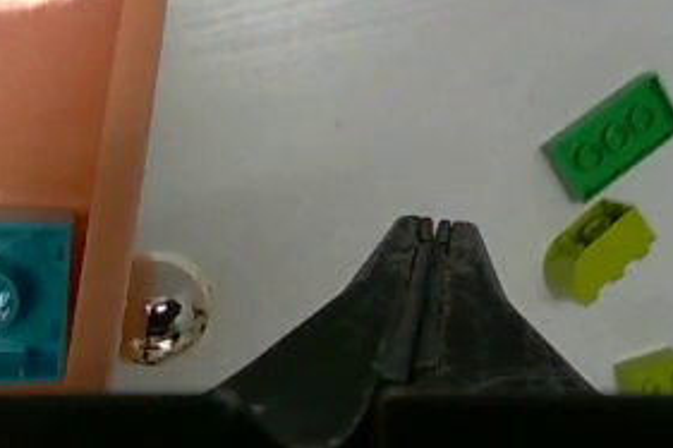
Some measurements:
Query: If the photo were a map with north at the top, would the yellow-green lego at <609, 235> be south of the green lego at <597, 149>?
Result: yes
Query: Poking the yellow-green lego at <609, 235> so it moves toward the image's vertical centre line: left or right side?
Result: right
Query: If detections are sorted by top-left-origin y in ascending order, which comes first, the yellow-green lego at <609, 235> or the green lego at <597, 149>?
Result: the green lego
